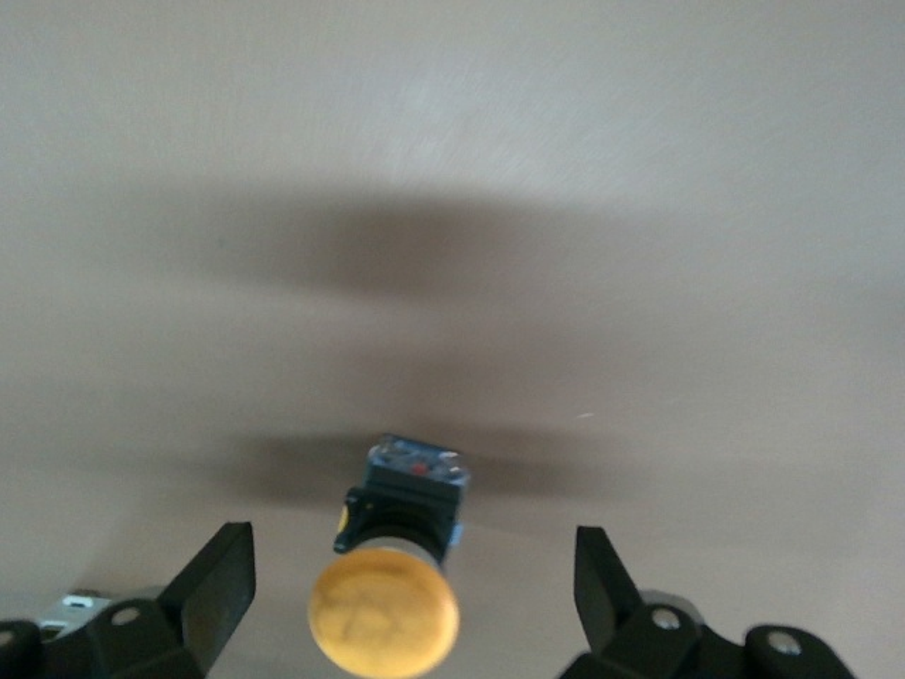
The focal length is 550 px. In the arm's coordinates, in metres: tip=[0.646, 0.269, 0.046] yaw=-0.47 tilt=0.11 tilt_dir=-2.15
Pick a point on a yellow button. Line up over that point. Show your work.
Yellow button: pixel (385, 611)
Spot straight below the gripper: (420, 540)
Gap right in the picture ≈ -0.007 m
Gap up in the picture ≈ -0.002 m
Picture right, in the arm's axes = (cos(yaw), sin(yaw)) = (cos(-0.47), sin(-0.47)) = (0.892, -0.453)
Picture up, in the arm's axes = (-sin(yaw), cos(yaw)) = (0.453, 0.892)
Move = gap right · picture right + gap up · picture up = -0.007 · (0.892, -0.453) + (-0.002) · (0.453, 0.892) = (-0.007, 0.001) m
Goal = tip + move = (0.646, 0.269) + (-0.007, 0.001) = (0.639, 0.270) m
Length of the move = √((-0.007)² + 0.001²) = 0.007 m
Lined up before moving (within 0.02 m)? 0.007 < 0.02, so yes
